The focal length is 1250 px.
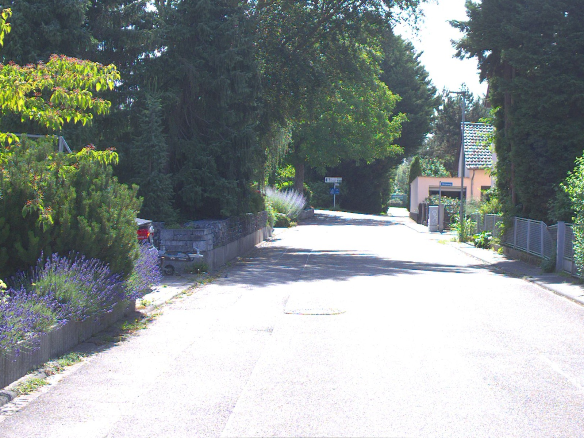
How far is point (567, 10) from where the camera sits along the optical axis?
30.4m

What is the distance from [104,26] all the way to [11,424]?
19.8 m

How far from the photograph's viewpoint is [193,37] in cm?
2816

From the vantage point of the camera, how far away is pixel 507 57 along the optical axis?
35.0 metres

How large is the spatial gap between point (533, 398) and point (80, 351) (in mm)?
4162

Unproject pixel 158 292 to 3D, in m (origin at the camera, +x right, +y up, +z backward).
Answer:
(-1.62, -0.89, -15.22)

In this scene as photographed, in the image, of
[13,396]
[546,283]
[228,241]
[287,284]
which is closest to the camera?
[13,396]

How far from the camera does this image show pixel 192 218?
27.7 meters

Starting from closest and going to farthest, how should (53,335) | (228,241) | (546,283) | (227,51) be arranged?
(53,335)
(546,283)
(228,241)
(227,51)

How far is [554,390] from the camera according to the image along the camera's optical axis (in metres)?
9.80

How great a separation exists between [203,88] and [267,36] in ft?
7.46

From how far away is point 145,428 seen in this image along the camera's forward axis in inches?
310

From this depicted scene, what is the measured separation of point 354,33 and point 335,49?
85 centimetres

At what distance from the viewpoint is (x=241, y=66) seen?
94.0ft

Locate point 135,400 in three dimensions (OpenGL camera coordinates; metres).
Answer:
(-1.10, -1.27, -8.80)

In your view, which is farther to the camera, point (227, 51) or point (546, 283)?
point (227, 51)

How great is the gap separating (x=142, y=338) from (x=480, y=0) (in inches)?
880

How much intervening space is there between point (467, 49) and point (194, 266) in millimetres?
13796

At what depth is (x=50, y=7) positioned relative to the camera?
79.0 feet

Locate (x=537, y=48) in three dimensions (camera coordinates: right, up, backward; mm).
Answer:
(6188, 4276, -31466)

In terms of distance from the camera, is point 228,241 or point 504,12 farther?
point 504,12

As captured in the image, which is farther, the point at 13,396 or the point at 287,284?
the point at 287,284

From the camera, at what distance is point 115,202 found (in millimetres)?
12888
